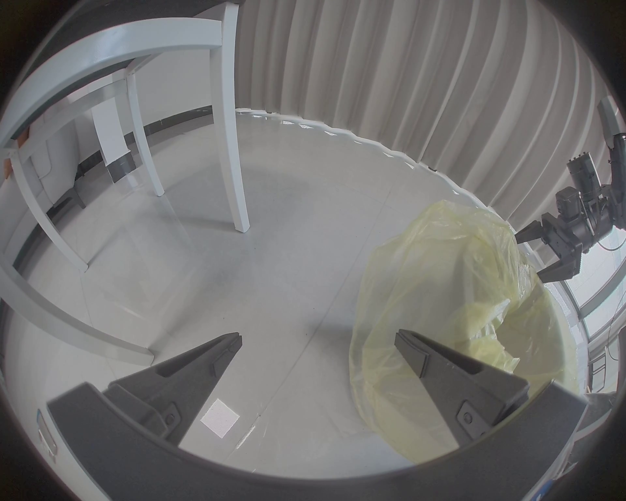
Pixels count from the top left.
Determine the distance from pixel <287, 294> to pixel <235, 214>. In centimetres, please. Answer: About 20.3 cm
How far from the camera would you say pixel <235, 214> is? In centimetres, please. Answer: About 34.2 cm
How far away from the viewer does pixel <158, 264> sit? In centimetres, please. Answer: About 29.4 cm
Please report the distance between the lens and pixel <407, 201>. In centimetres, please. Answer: About 60.0 cm
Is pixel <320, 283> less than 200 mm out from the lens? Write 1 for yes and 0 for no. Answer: 0
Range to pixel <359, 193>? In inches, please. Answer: About 22.3 in
